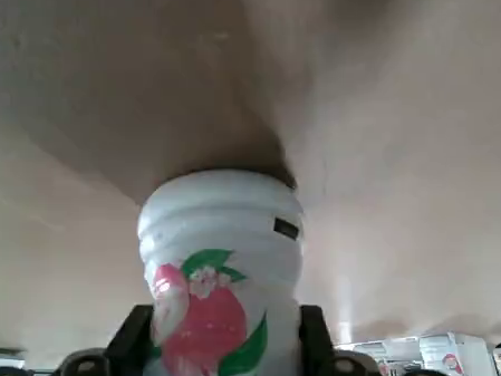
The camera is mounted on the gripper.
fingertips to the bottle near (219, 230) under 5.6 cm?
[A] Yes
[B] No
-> A
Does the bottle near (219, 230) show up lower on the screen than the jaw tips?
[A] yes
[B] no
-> B
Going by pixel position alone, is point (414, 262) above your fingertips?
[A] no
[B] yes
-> B
